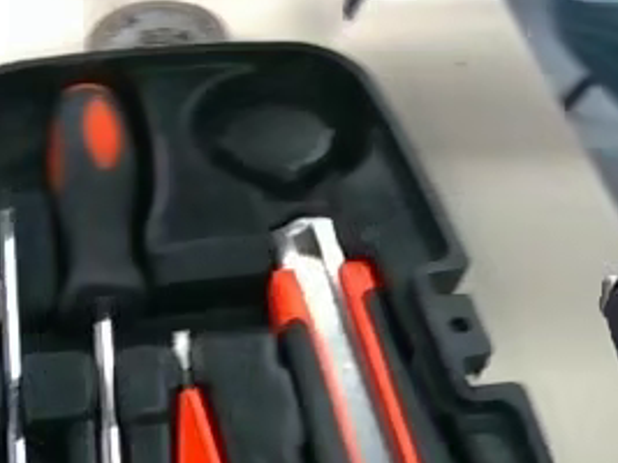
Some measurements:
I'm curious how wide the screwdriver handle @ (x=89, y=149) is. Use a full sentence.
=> From the image, the width of the screwdriver handle @ (x=89, y=149) is estimated at 22 mm.
